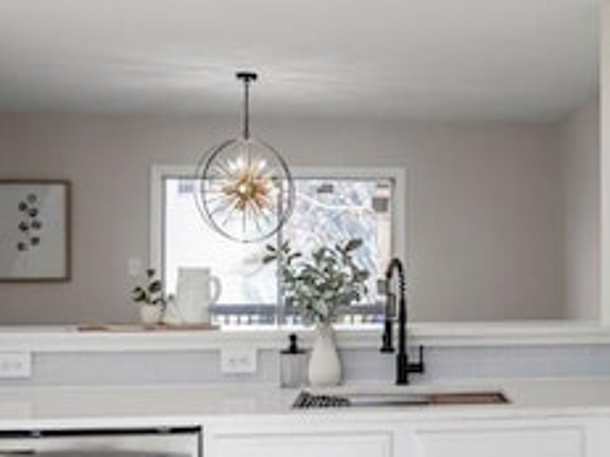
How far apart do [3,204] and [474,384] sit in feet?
16.0

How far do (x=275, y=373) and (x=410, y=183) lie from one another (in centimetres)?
399

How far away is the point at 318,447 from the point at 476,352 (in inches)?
32.0

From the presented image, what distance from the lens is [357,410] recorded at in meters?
2.81

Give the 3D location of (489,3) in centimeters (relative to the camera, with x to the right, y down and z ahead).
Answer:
(77, -94, 381)

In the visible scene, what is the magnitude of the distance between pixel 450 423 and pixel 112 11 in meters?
2.49

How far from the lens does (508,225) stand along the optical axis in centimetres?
712

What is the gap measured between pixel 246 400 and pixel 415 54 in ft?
8.03

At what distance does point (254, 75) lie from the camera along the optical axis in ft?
18.3

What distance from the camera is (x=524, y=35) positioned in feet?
14.2

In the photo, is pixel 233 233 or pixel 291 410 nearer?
pixel 291 410

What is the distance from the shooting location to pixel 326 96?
6.27 m

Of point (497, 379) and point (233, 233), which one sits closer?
point (497, 379)

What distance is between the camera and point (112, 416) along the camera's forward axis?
2.86m

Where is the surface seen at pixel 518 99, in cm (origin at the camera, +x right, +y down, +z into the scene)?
(144, -88, 608)

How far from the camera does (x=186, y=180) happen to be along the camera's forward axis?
7.32m

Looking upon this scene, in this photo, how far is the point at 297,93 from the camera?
244 inches

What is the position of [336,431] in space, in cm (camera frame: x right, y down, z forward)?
(10, 61, 279)

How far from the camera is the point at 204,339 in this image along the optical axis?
3.41 metres

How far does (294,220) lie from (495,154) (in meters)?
1.65
